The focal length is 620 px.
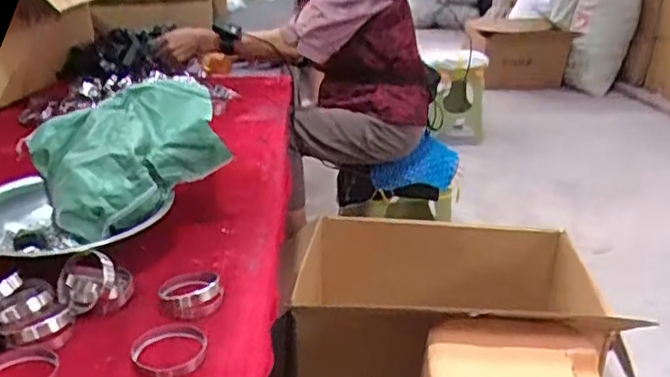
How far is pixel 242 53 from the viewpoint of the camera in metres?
1.37

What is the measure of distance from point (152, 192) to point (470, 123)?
66.90 inches

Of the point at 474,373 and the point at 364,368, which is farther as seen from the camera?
the point at 364,368

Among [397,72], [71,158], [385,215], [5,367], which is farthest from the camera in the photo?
[385,215]

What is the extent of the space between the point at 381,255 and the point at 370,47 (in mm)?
568

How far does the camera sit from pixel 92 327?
645 millimetres

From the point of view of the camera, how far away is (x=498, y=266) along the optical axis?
1669 mm

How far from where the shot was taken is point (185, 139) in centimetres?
80.0

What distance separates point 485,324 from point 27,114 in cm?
96.1

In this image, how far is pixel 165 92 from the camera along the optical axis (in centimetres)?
92.2

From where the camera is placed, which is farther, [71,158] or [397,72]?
[397,72]

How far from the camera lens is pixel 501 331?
42.37 inches

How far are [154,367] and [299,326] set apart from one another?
62.5 cm

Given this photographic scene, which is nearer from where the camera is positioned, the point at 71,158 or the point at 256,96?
the point at 71,158

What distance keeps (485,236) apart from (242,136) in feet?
2.38

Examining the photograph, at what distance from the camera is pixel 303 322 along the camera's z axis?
3.907ft

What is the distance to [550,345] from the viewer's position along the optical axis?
1.04 meters

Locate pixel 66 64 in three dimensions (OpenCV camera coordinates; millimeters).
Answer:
(-633, -293, 1459)

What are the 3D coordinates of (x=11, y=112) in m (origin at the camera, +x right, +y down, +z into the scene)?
(-0.649, -0.152, 1.240)

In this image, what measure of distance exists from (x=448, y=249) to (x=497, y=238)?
0.13 meters

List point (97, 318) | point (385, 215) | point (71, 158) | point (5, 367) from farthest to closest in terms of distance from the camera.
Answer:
point (385, 215) → point (71, 158) → point (97, 318) → point (5, 367)

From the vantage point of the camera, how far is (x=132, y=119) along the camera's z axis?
85.6cm

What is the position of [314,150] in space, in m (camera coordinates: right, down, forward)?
(-0.050, -0.091, 1.470)
